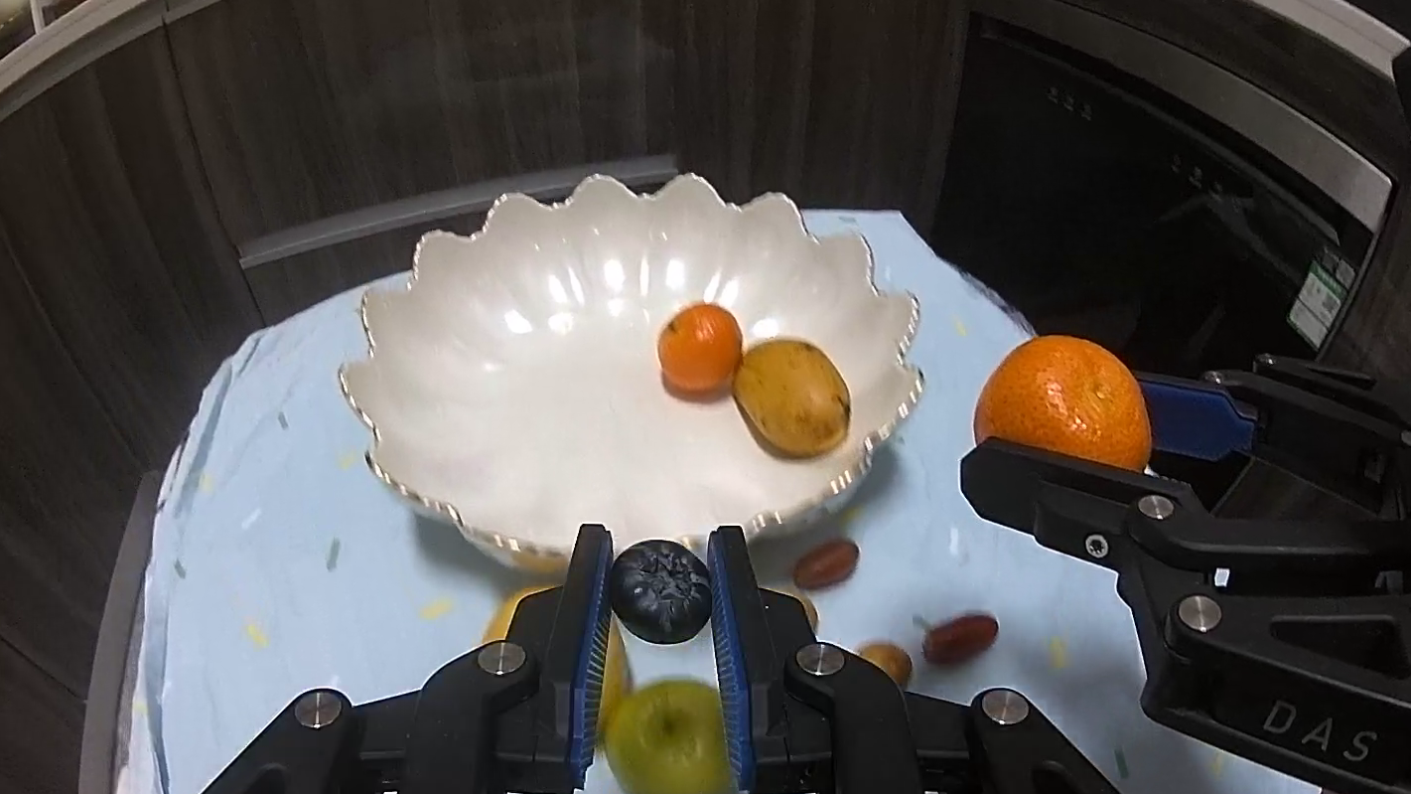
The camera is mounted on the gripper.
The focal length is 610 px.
Q1. Which image half, right or left, should the arm drop a lid in so it is on the other side from the part of the scalloped white bowl seen at [489, 391]?
A1. Right

Q2. Suppose the small orange seen at [699, 349] and the dark wrinkly berry were shifted, keeping their distances from the camera, so it looked straight through both. Which would be at the back, the dark wrinkly berry or the small orange seen at [699, 349]?
A2. The small orange

Q3. If y grows downward from the top of the photo, does the brown-spotted yellow fruit seen at [791, 396] have a smaller y than the dark wrinkly berry?
A3. Yes

Q4. Ranking the objects by how close they appear to the image's bottom edge, closest first, does the dark wrinkly berry rank above the brown-spotted yellow fruit seen at [791, 396]?
A4. Yes

